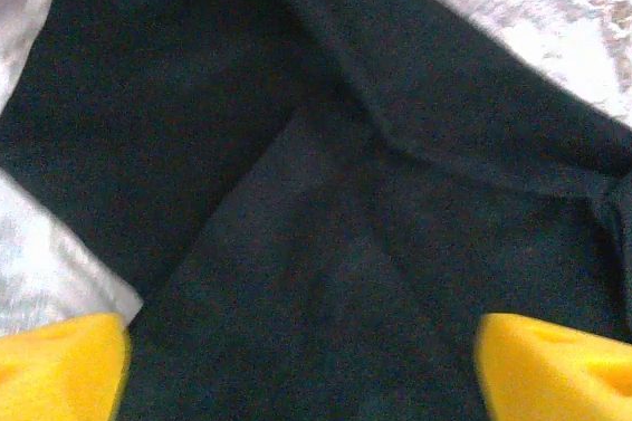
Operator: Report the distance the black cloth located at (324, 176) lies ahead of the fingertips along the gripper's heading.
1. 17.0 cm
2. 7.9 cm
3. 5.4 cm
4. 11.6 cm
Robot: 2.
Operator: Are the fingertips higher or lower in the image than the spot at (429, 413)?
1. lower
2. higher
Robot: 2.
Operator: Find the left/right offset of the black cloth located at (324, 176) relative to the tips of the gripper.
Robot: right 0.8 cm
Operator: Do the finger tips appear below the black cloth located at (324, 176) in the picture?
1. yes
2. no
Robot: 1.
